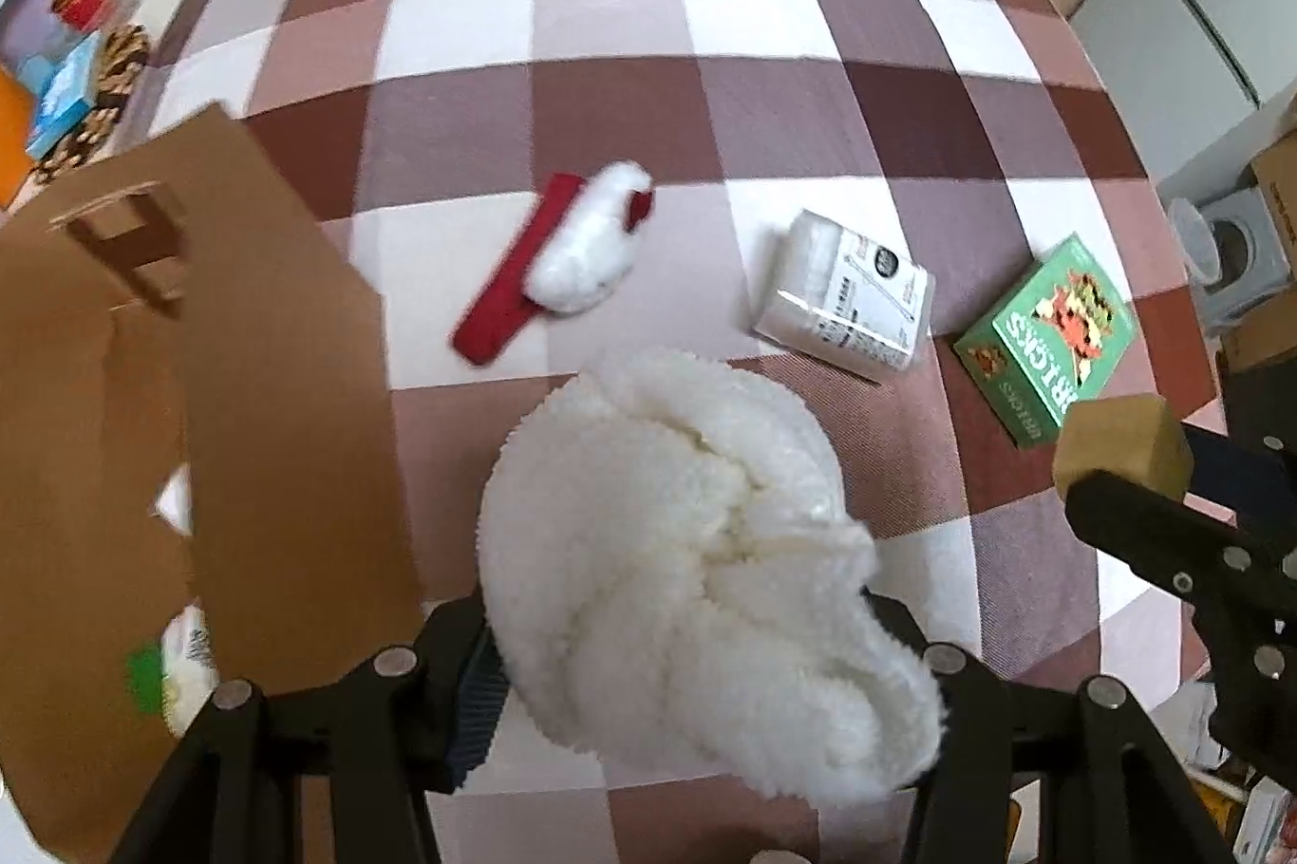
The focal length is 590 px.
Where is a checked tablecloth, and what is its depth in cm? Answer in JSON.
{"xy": [686, 75], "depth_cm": 29.6}
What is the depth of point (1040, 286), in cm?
24.7
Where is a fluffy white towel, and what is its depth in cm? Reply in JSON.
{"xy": [696, 558], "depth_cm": 9.2}
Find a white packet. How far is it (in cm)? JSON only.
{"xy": [843, 296], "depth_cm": 23.5}
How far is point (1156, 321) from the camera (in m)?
0.311
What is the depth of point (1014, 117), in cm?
33.0
